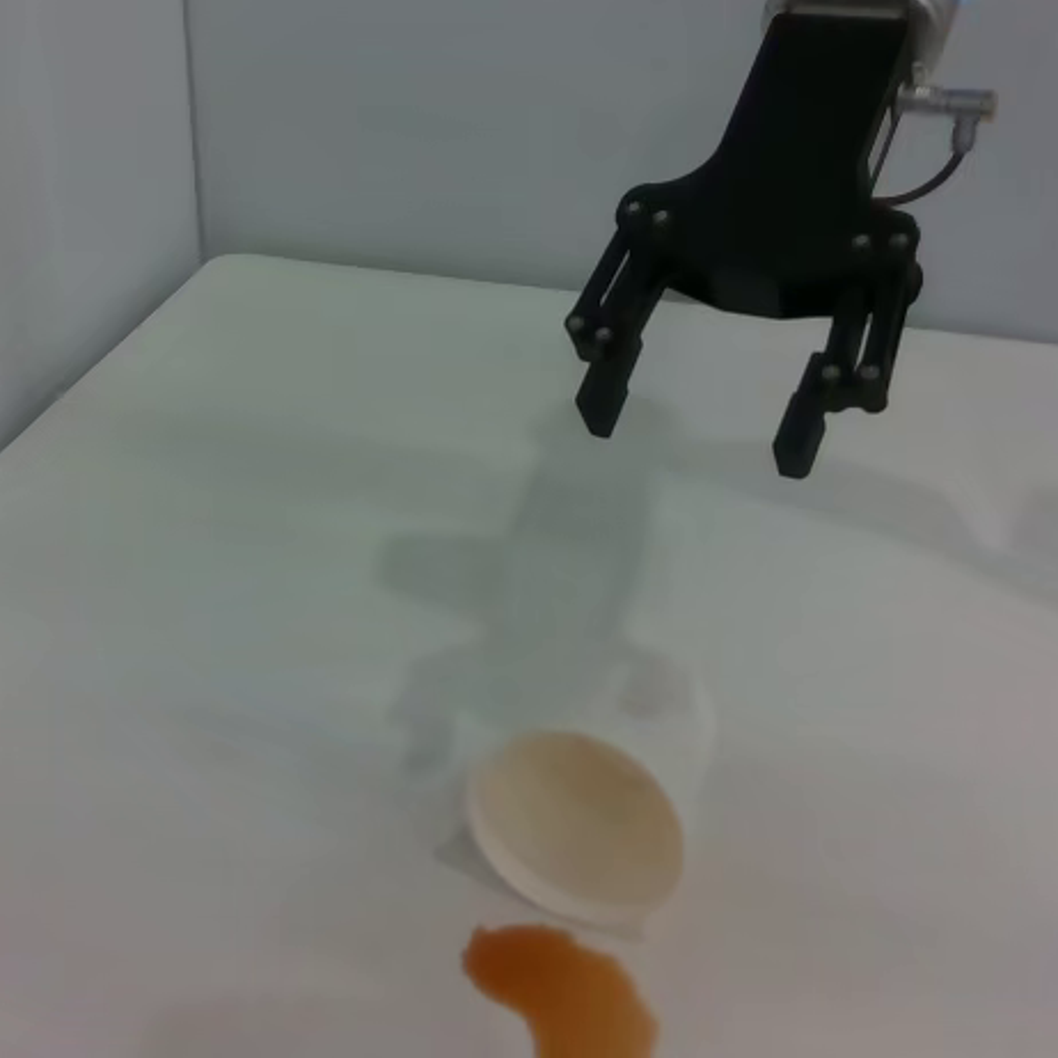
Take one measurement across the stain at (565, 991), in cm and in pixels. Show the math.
Real span ~ 5.0 cm
Opposite edges: (479, 991), (637, 991)
Span in the image = 637 - 479 = 158 px
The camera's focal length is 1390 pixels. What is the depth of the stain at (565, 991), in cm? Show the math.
Depth = focal length * real span / span in the image = 1390 * 5.0 / 158 = 44.0 cm
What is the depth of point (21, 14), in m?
0.698
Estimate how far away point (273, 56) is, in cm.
91.3
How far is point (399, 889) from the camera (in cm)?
47.6
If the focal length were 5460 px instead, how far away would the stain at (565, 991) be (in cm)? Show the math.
Depth = focal length * real span / span in the image = 5460 * 5.0 / 158 = 172.8 cm
